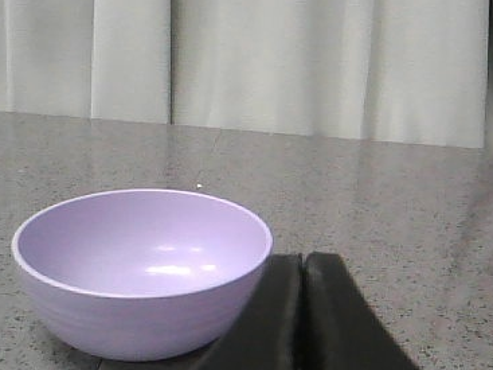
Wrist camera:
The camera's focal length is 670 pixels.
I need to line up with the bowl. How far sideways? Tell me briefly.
Close to 3.8 in to the left.
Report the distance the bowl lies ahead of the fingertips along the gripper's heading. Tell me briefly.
I'd say 10.0 in.
